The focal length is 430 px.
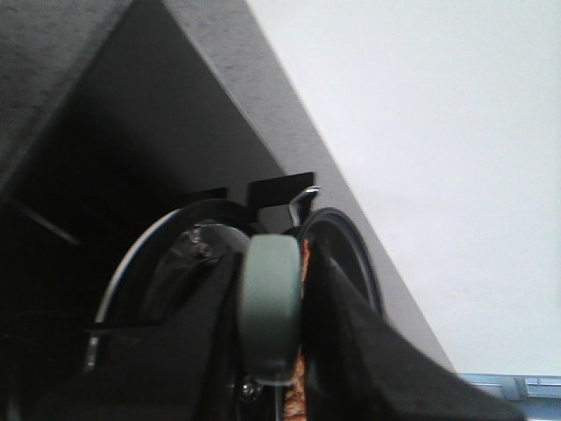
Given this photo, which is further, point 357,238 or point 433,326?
point 433,326

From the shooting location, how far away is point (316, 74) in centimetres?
41.7

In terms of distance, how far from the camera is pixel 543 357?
931 mm

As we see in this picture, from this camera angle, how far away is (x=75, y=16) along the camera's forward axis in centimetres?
21.2

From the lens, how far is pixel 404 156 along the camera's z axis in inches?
19.28

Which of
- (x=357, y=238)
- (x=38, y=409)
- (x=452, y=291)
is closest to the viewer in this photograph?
(x=38, y=409)

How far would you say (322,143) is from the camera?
48.5cm

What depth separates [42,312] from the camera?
0.174 m

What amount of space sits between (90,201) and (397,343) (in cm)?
16.8

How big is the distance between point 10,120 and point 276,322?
14.6 cm

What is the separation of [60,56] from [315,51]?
24.5 cm

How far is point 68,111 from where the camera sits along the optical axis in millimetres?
199

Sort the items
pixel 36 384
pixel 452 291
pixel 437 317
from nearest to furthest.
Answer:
1. pixel 36 384
2. pixel 452 291
3. pixel 437 317

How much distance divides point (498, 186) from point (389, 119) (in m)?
0.165

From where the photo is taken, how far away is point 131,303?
0.196 meters

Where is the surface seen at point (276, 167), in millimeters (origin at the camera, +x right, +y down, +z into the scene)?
(-4, -21, 375)

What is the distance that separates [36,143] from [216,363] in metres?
0.153

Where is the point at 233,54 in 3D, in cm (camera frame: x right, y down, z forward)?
(-3.8, -10.8, 34.0)

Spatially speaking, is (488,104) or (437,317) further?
(437,317)

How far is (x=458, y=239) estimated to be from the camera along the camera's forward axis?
60.9cm

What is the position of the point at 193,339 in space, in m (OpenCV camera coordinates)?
(-0.015, 0.025, 0.074)

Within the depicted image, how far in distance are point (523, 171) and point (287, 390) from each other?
39.3 cm
